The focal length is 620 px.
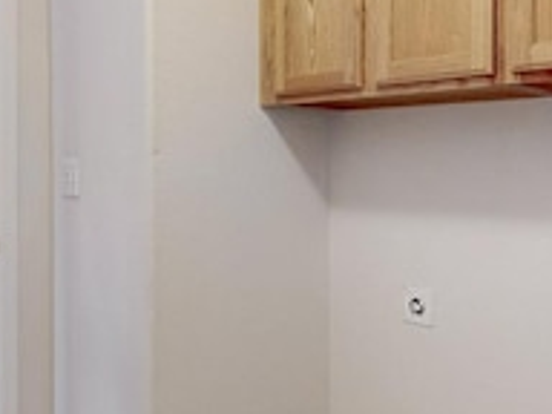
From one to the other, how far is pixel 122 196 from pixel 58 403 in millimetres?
804

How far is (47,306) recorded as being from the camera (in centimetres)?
221

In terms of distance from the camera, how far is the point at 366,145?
6.56 ft

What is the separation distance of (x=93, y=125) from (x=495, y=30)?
1203mm

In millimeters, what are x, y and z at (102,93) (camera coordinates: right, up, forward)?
(-471, 343, 1888)

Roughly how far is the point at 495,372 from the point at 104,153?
1284mm

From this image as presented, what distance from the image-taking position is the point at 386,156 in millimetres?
1939

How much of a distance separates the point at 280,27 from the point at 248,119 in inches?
11.5

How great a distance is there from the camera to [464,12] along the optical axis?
137cm

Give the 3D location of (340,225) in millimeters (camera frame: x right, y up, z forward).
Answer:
(251, -53, 2111)

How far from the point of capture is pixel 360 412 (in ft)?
6.89

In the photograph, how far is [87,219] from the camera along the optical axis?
200cm

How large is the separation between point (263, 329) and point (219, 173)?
511 mm

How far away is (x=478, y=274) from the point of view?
173cm

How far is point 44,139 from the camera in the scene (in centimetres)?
216

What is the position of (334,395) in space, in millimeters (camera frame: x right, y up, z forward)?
(238, -637, 2181)

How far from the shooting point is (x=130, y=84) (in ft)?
5.77
